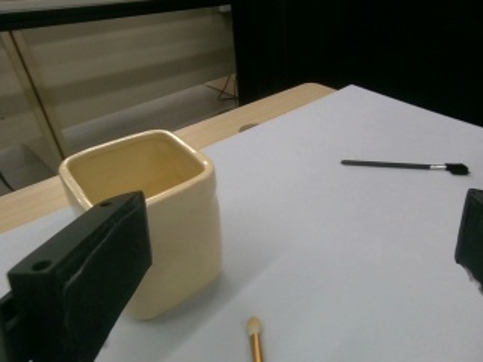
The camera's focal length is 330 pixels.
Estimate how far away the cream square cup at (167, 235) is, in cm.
24.8
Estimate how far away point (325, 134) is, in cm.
48.4
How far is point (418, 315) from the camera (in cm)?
25.4
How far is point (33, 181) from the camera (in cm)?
136.7
